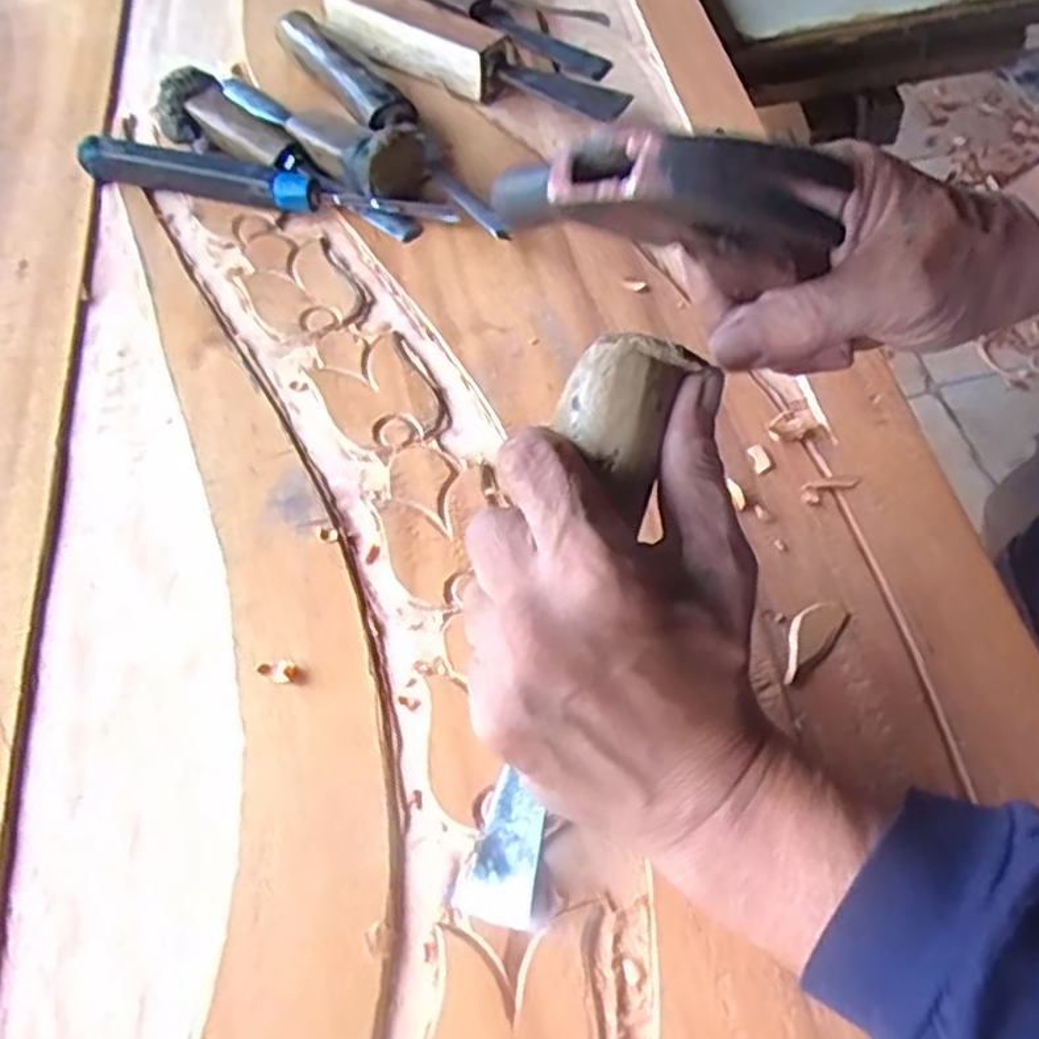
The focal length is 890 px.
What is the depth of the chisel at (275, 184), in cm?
52.2
